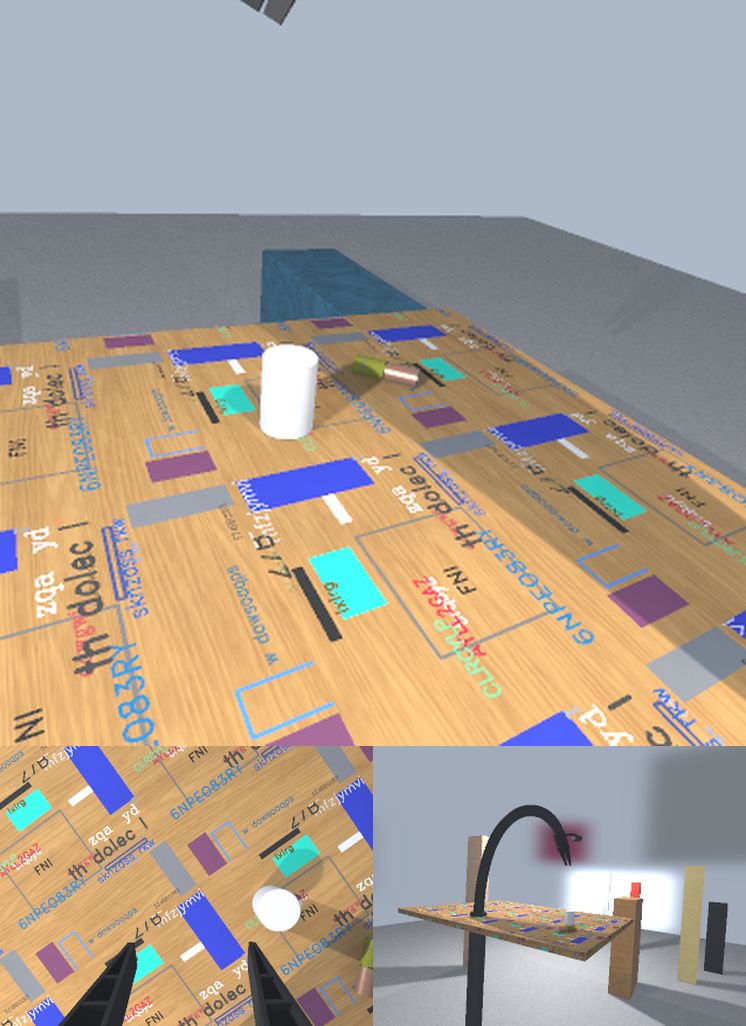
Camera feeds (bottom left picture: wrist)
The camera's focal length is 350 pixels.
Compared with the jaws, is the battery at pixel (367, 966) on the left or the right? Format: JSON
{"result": "right"}
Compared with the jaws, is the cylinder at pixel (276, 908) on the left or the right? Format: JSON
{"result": "right"}
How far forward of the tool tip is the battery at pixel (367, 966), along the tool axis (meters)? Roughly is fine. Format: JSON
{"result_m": 0.22}
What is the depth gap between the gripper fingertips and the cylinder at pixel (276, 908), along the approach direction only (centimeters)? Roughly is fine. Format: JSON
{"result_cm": 21}
